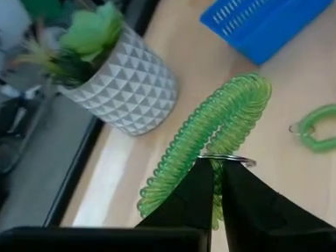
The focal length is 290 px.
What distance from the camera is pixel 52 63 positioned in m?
0.372

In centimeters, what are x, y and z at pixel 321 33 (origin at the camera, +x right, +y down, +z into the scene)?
(18.8, -11.3, 33.5)

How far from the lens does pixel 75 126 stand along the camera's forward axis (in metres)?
2.418

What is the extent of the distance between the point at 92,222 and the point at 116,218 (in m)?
0.048

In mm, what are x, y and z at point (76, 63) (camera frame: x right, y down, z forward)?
(-114, -78, 361)

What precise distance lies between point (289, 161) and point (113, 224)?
244 mm

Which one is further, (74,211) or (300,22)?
(74,211)

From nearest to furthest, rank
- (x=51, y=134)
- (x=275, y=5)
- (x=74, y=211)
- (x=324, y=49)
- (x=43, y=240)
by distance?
(x=43, y=240) < (x=324, y=49) < (x=275, y=5) < (x=74, y=211) < (x=51, y=134)

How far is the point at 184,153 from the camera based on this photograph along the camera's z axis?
11.4 cm

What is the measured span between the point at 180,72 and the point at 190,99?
0.229 feet

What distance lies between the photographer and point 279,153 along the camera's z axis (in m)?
0.292

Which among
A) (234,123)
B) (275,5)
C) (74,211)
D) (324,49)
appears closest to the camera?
(234,123)

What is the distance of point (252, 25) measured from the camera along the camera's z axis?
1.370ft

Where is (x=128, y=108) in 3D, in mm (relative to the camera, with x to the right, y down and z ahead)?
(-54, -24, 399)

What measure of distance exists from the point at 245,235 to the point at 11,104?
11.234 feet

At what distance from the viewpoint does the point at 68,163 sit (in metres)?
2.179

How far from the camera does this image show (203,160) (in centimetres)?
10.3

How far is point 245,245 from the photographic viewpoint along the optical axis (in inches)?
2.57

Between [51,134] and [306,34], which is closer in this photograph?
[306,34]

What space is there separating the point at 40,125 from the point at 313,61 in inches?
114.82

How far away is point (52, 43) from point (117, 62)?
9.7 centimetres

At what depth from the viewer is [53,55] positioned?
370mm

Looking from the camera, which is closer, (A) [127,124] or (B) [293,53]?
(B) [293,53]
